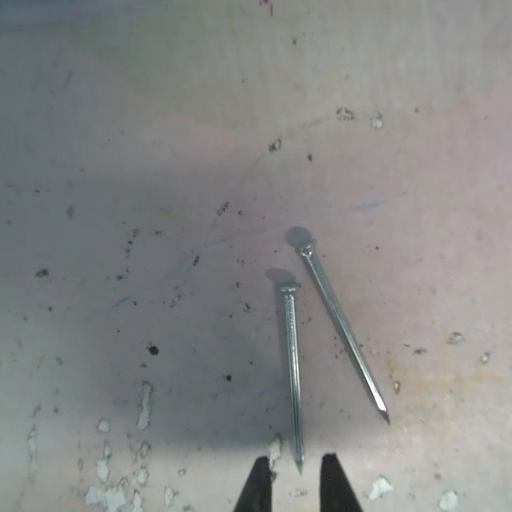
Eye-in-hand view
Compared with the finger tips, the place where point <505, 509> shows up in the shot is lower.
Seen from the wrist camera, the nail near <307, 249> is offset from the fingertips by 0.3 cm right.
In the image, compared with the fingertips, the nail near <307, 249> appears higher.
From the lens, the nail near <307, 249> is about 9.7 cm away.
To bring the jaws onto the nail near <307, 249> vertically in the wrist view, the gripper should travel 4.9 cm up.
